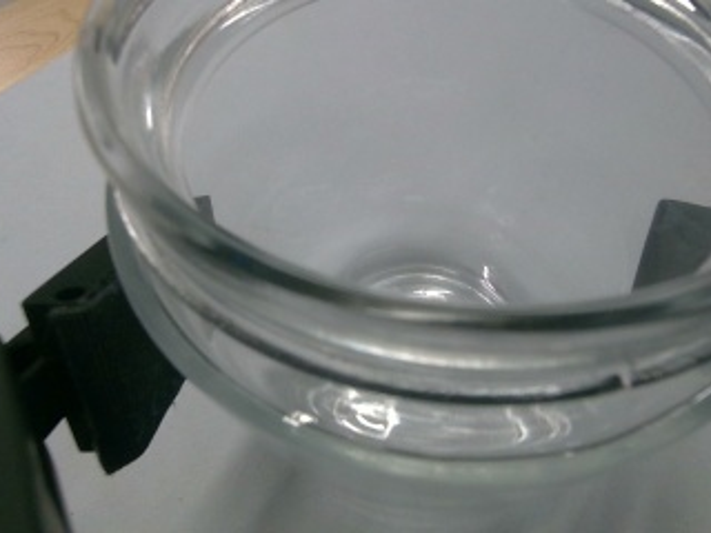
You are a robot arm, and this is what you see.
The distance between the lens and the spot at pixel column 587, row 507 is eleven centimetres.
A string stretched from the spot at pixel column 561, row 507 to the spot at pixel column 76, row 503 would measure twelve centimetres.
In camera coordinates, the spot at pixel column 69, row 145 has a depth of nineteen centimetres.
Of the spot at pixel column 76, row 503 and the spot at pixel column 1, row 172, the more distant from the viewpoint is the spot at pixel column 1, row 172.
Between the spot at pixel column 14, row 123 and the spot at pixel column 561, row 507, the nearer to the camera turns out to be the spot at pixel column 561, row 507.
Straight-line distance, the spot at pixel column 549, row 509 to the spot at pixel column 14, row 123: twenty-three centimetres.
